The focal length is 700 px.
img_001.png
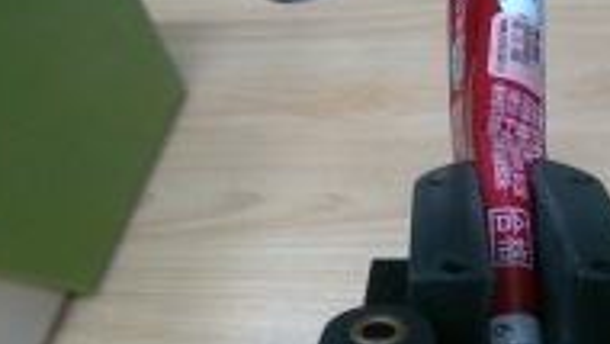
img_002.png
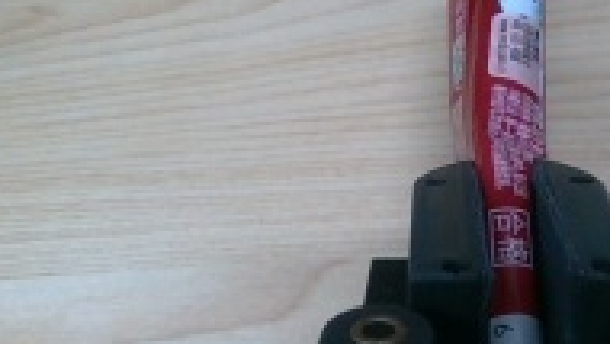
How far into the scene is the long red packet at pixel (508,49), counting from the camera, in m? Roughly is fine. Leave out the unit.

0.12

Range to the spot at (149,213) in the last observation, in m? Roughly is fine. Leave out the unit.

0.18

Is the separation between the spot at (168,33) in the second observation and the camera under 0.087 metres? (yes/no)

no

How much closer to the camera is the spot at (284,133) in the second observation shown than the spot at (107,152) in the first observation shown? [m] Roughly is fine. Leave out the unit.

0.12

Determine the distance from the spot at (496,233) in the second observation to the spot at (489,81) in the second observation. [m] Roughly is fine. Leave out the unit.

0.04

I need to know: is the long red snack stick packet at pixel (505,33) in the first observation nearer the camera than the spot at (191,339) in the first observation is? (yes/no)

yes

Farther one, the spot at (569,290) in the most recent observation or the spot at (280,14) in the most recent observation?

spot at (280,14) in the most recent observation

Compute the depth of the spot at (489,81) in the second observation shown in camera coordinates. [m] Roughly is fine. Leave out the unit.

0.12

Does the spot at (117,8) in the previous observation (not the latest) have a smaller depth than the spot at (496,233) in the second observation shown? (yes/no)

no

